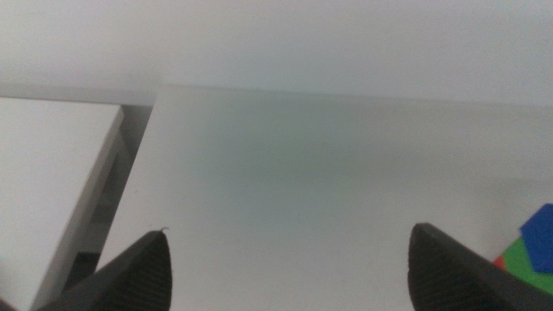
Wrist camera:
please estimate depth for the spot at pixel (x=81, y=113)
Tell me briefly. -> Estimated at 657 millimetres.
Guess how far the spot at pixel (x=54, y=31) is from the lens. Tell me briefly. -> Roughly 633 millimetres.
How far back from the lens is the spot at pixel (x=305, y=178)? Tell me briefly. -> 584 millimetres.
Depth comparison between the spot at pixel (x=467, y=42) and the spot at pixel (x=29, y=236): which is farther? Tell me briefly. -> The spot at pixel (x=467, y=42) is the farther one.
